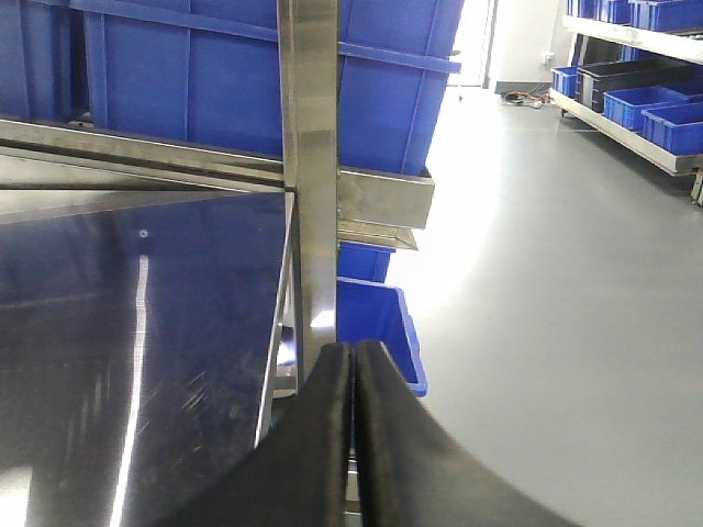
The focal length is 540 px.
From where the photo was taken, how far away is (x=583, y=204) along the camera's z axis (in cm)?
278.5

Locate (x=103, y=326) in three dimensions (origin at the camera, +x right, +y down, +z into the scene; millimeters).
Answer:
(-182, 60, 404)

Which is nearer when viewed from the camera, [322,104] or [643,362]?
[322,104]

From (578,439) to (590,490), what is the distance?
0.156 metres

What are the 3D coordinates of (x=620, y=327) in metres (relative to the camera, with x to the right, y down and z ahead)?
(0.882, 0.271, 1.801)

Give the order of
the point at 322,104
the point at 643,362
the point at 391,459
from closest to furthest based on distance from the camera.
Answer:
the point at 391,459
the point at 322,104
the point at 643,362

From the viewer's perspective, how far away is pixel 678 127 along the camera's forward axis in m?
2.726

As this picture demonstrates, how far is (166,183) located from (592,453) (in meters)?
1.179

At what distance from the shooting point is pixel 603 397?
1.493 meters

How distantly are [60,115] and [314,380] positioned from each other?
2.477 ft

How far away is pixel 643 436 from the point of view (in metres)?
1.367

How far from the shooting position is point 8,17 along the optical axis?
0.655m

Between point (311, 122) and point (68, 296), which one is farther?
point (311, 122)

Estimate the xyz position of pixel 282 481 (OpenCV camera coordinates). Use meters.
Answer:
(-0.008, 0.029, 0.067)

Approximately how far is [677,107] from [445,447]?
3430mm

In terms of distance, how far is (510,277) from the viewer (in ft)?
6.886

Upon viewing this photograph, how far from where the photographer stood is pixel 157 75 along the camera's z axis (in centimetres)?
69.2

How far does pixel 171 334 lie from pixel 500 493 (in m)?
0.364

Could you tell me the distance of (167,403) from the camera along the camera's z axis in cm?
33.3

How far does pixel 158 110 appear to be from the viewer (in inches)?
28.02

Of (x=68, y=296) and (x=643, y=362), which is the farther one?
(x=643, y=362)

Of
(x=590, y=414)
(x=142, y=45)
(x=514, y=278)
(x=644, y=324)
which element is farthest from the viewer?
(x=514, y=278)

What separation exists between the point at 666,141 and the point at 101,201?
115.90 inches
